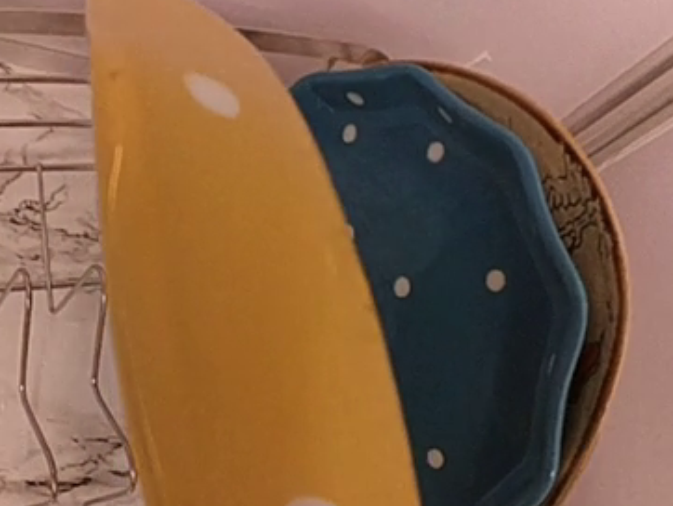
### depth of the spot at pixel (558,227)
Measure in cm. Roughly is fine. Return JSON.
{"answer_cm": 18}

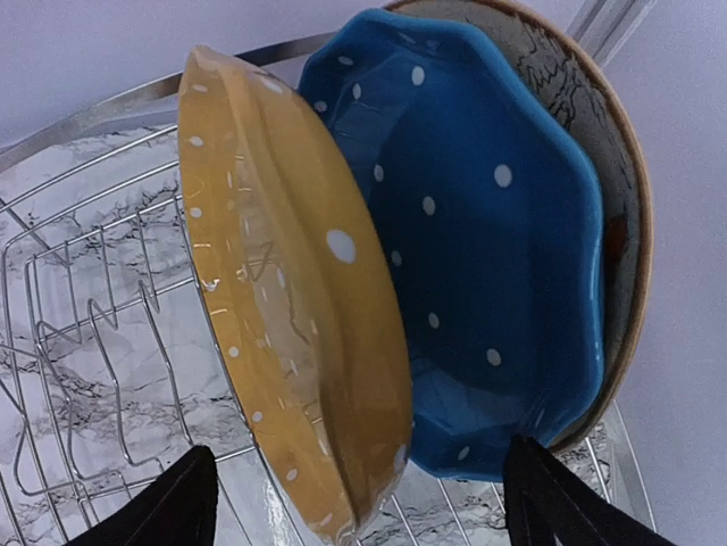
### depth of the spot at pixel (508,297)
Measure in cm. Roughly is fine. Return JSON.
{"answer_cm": 12}

